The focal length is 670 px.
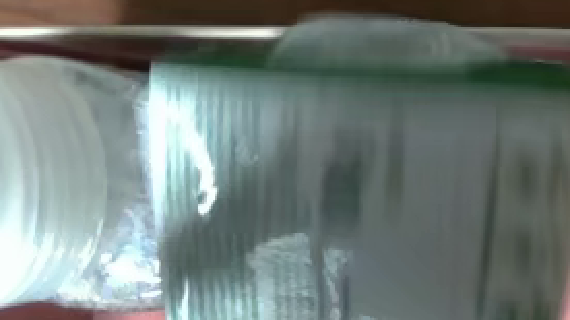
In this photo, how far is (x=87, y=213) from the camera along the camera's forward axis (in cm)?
10.6

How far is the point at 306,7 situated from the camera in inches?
8.45

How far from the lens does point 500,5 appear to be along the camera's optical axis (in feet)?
0.60

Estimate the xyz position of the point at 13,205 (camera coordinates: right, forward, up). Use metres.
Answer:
(-0.040, 0.099, -0.007)

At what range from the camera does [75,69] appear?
0.12 metres

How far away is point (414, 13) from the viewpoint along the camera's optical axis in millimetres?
196

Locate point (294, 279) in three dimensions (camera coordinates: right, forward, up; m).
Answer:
(0.001, 0.078, -0.014)

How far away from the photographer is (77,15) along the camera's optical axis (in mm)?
269

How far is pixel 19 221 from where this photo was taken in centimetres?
10.0

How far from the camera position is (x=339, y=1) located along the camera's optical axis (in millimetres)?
208

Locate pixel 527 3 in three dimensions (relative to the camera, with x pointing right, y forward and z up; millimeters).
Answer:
(66, 179, 43)

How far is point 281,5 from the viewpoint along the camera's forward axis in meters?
0.22
